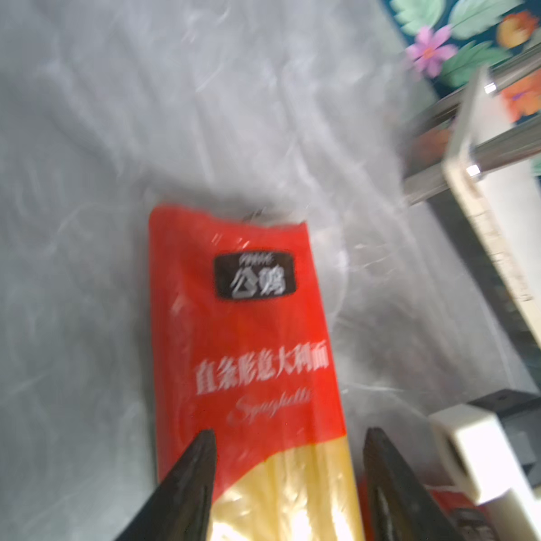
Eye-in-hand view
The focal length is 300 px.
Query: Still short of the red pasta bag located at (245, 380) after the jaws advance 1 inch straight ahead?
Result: yes
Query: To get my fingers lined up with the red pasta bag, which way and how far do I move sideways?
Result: left 0.9 inches
